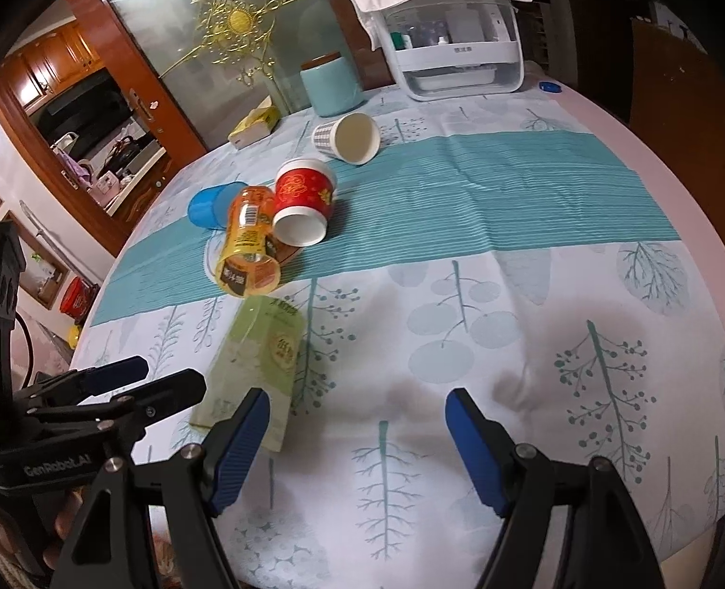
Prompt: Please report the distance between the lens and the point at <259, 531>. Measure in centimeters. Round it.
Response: 15 cm

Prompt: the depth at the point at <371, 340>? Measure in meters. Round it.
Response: 0.22 m

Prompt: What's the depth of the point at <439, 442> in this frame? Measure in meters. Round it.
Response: 0.16 m

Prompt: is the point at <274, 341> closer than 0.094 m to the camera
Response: no

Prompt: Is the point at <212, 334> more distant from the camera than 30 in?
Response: no

